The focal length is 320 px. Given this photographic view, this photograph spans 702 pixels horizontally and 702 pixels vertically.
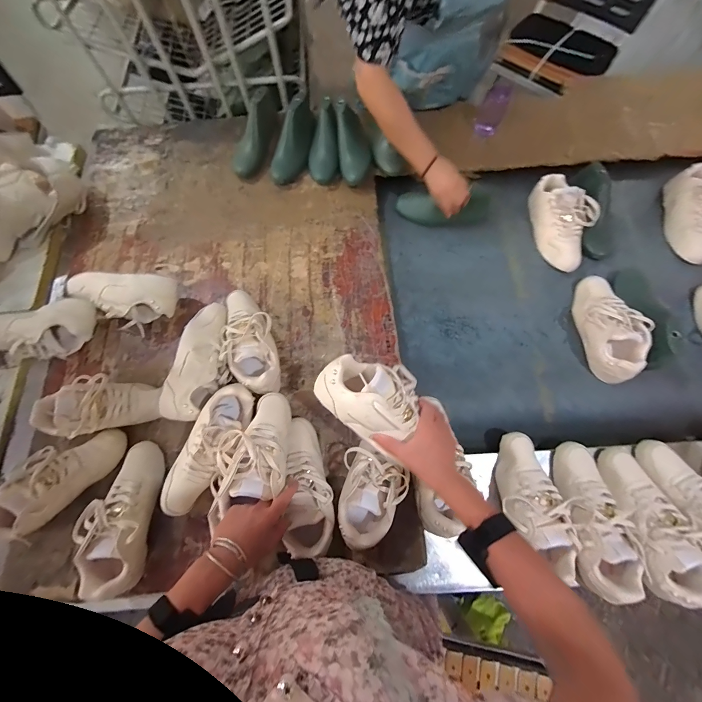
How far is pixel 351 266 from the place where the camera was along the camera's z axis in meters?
0.82

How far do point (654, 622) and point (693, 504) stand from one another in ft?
3.89

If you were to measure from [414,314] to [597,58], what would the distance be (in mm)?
1501

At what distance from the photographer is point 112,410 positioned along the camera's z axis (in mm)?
631

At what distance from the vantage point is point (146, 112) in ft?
3.78

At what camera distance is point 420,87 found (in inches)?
34.36

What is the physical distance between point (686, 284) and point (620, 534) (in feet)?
2.35

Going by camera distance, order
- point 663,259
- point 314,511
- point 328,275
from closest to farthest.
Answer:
point 314,511 < point 328,275 < point 663,259

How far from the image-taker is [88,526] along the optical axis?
0.58m

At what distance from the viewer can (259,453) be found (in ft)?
1.70

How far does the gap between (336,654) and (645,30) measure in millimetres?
2833

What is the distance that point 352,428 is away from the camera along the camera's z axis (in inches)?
21.00

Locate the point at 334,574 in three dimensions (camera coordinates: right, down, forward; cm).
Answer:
(-2.3, 31.0, 44.2)

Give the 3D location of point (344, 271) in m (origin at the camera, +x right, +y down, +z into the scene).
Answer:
(-0.015, -0.204, 0.816)

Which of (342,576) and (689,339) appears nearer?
(342,576)

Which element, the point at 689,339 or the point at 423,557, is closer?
the point at 423,557

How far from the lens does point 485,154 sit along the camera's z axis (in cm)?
94.4

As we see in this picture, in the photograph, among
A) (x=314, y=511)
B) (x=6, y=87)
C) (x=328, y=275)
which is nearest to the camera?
(x=314, y=511)

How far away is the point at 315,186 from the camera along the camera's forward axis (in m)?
0.91

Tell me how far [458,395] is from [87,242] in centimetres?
104.8

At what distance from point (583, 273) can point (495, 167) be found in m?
0.40

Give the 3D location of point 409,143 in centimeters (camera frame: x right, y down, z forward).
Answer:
(14.7, -52.5, 80.8)

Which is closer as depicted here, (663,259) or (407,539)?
(407,539)
